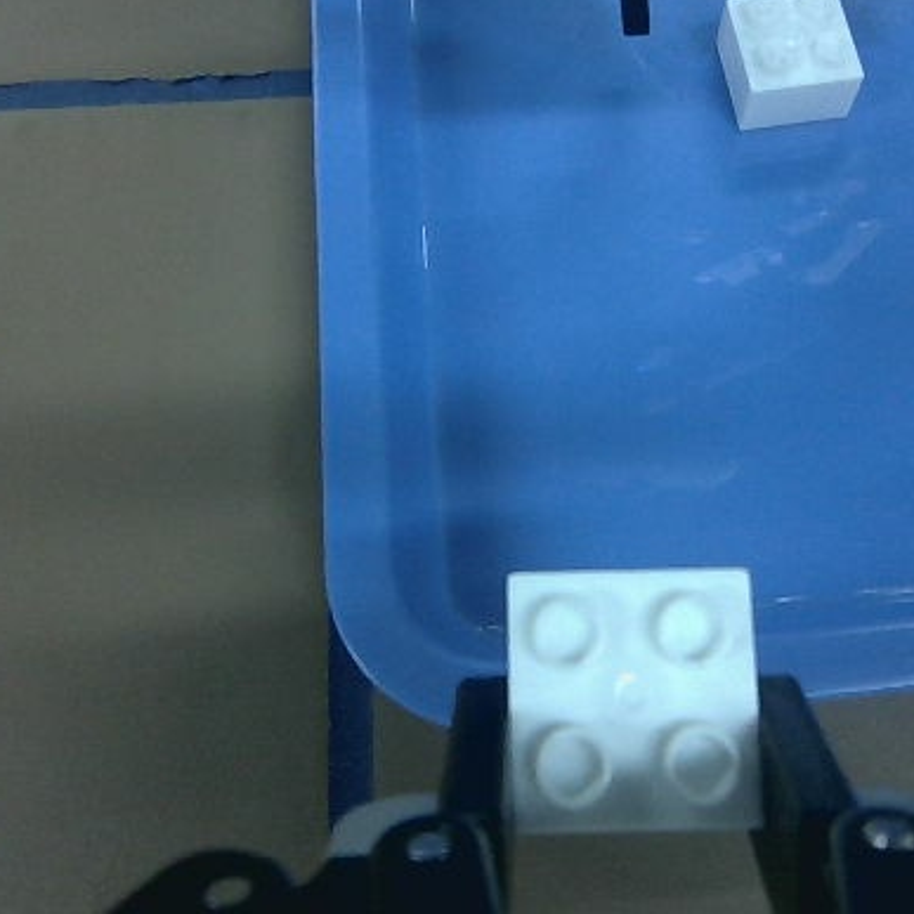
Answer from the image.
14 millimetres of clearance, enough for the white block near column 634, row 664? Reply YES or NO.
NO
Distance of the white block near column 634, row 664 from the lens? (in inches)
About 5.3 inches
